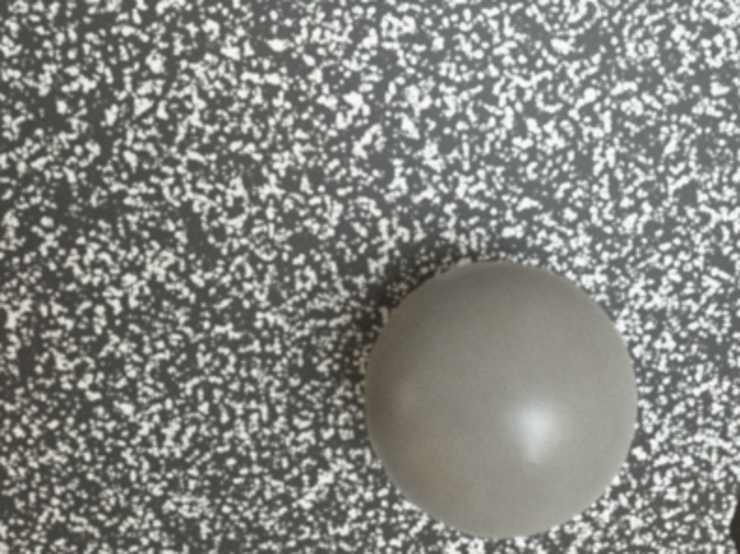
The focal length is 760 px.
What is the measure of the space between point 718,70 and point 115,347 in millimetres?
198

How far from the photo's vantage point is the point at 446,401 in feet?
0.57

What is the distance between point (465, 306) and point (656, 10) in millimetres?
106

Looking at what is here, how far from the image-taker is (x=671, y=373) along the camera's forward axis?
0.24m

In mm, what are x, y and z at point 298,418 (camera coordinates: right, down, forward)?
(-22, 45, 245)

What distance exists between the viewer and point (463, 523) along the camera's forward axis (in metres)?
0.18

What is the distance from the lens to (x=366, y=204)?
0.22 m

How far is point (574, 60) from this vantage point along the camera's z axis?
0.21 m

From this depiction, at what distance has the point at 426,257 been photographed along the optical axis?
9.03 inches

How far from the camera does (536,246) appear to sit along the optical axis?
22.9cm

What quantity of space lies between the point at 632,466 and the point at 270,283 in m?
0.14

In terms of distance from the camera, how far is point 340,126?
8.52 inches

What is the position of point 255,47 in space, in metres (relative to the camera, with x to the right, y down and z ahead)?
(-0.031, -0.063, 0.209)

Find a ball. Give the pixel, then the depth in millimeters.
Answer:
(501, 399), 168 millimeters
